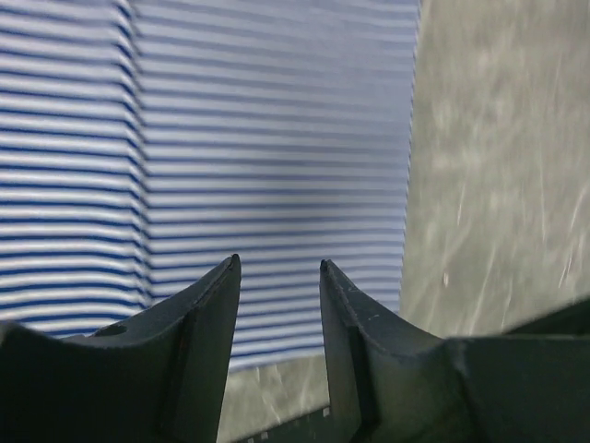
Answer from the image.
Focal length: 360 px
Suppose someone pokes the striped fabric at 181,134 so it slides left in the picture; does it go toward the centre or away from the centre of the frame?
away from the centre
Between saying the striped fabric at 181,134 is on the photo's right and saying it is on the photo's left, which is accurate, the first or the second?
the second
